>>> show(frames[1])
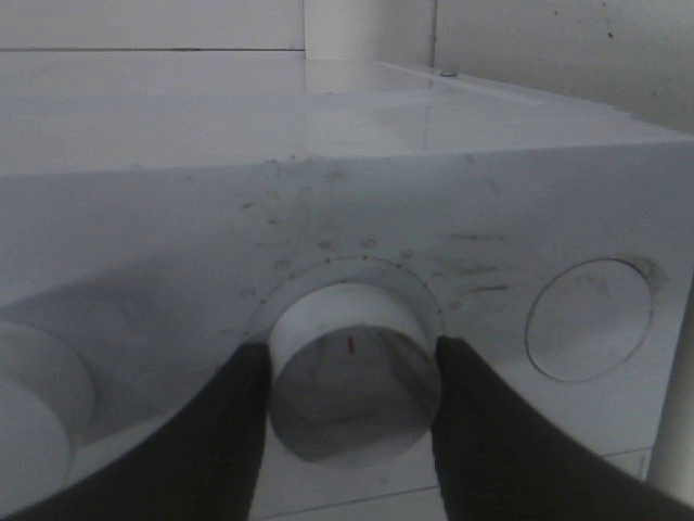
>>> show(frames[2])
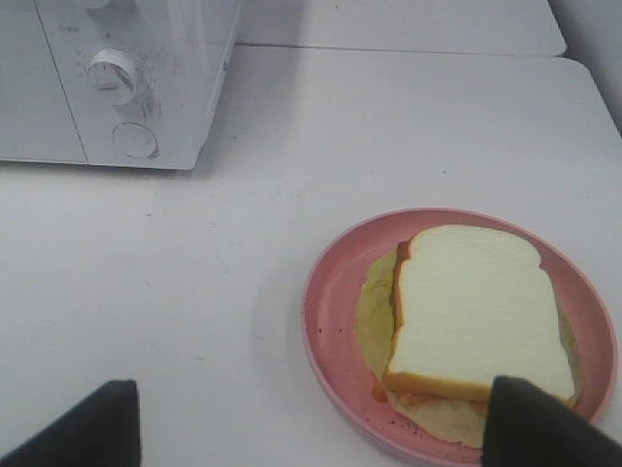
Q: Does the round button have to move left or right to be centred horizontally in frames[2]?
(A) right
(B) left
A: A
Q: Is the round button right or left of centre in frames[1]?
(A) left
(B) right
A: B
